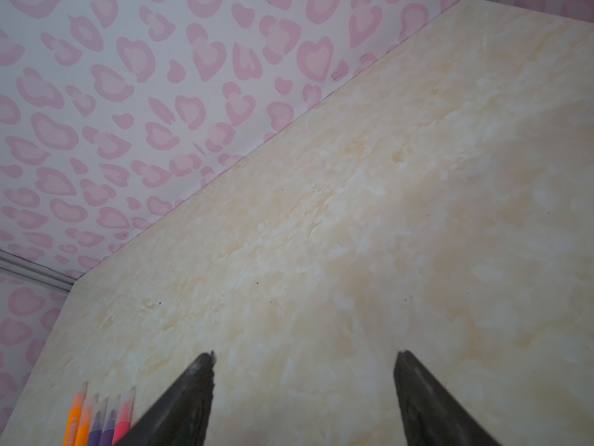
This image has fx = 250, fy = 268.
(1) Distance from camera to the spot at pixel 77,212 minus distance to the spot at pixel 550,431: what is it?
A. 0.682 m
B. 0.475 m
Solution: B
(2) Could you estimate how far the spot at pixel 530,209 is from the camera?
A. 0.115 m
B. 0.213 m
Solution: B
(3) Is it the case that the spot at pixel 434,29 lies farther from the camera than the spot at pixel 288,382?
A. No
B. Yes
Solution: B
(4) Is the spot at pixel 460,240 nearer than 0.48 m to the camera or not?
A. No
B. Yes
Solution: B
